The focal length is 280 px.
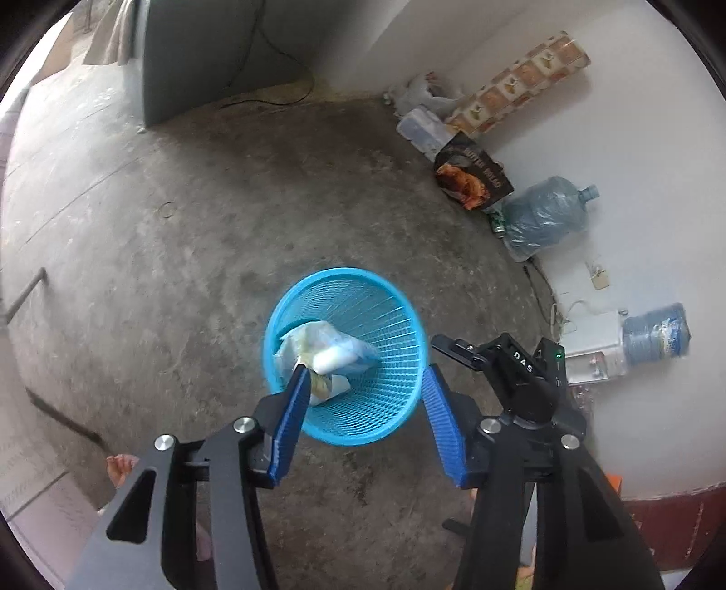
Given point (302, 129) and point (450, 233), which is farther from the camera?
point (450, 233)

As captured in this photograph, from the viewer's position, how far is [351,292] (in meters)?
0.456

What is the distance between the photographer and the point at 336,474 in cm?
53.2

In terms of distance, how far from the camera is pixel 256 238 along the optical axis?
0.572 m

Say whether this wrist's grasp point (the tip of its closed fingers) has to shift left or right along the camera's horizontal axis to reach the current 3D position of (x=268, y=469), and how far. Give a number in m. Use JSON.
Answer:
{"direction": "left", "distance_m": 0.025}

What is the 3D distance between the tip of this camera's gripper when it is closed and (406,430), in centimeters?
59.7

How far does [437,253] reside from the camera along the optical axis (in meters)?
0.853

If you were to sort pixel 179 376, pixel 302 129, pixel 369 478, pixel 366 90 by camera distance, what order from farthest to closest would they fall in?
pixel 366 90, pixel 302 129, pixel 369 478, pixel 179 376

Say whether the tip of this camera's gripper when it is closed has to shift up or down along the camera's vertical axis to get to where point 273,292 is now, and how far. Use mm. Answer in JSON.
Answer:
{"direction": "up", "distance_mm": 63}

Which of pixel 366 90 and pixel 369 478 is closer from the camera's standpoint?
pixel 369 478

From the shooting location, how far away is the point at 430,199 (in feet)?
2.981

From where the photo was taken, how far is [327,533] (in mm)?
477

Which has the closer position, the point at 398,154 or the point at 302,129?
the point at 302,129

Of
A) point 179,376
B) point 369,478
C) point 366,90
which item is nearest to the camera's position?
point 179,376

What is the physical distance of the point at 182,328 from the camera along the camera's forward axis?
1.479 ft

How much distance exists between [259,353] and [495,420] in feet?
1.679

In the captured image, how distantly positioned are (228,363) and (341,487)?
36.6cm

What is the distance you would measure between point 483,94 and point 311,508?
4.755 feet

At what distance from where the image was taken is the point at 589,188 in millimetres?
787

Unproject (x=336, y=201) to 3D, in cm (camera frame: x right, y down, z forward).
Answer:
(-6.9, -27.7, 70.6)

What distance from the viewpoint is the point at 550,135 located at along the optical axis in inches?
32.76

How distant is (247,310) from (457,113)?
1104 mm

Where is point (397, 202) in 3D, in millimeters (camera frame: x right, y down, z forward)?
(109, -319, 821)

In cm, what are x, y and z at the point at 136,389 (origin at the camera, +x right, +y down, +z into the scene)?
(-41.9, 15.6, 37.3)

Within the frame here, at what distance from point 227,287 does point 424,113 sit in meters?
0.963

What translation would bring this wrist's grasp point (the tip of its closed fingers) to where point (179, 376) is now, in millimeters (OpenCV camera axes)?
(-342, 97, 296)

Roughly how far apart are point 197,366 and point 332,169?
2.016 ft
